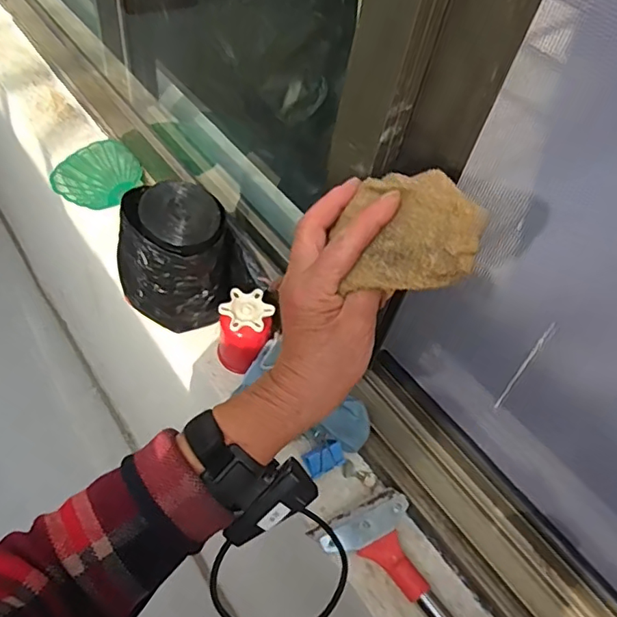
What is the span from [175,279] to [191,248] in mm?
42

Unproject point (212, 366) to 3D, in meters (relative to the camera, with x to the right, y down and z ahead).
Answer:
(-0.111, 0.067, 0.608)

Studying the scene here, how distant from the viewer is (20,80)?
35.02 inches

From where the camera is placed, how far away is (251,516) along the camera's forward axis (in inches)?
13.75

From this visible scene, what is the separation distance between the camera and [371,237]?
12.74 inches

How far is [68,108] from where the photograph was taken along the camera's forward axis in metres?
0.834

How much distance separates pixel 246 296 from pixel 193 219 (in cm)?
9.6

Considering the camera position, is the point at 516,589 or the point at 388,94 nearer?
the point at 388,94

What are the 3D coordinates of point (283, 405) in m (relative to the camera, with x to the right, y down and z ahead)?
(-0.016, 0.060, 0.325)

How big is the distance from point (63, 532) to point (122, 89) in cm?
65.2

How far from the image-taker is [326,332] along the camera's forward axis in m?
0.321

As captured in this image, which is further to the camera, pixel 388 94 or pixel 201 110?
pixel 201 110

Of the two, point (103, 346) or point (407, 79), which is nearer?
point (407, 79)

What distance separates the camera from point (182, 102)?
2.834 ft

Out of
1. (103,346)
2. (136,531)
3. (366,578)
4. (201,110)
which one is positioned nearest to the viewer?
(136,531)

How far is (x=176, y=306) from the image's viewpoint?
58.2 cm

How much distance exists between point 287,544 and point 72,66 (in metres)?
0.926

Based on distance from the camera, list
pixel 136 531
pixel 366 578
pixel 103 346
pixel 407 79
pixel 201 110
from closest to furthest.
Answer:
pixel 136 531 < pixel 407 79 < pixel 366 578 < pixel 201 110 < pixel 103 346

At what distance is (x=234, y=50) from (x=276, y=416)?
4.758 ft

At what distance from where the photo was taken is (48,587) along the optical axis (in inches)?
10.74

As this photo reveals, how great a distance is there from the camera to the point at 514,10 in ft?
1.011

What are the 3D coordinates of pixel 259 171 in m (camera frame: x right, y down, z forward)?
(-0.071, -0.192, 0.765)

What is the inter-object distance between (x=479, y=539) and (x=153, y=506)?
1.091 ft
